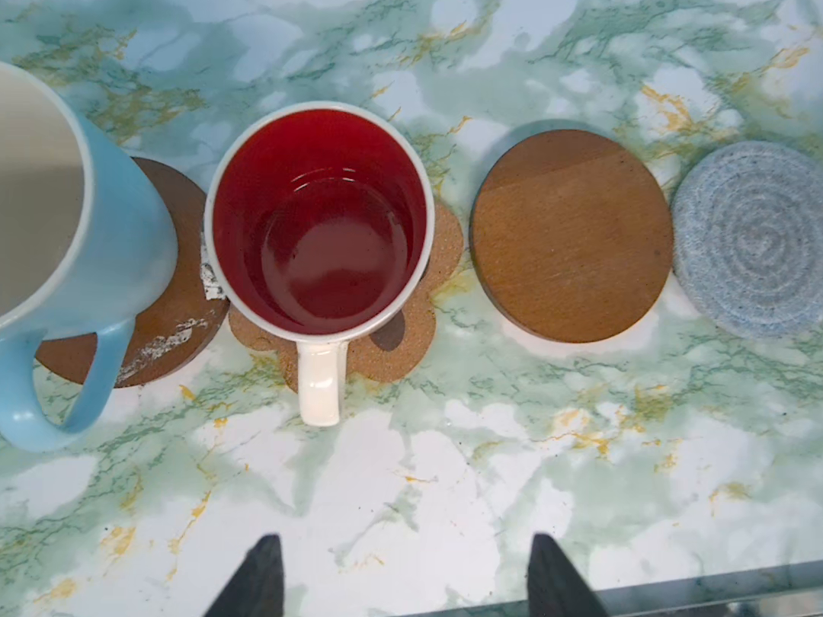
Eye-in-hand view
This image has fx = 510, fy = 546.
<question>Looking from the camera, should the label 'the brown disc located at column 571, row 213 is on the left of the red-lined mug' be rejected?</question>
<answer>Yes</answer>
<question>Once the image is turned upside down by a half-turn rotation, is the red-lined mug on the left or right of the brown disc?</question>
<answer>Right</answer>
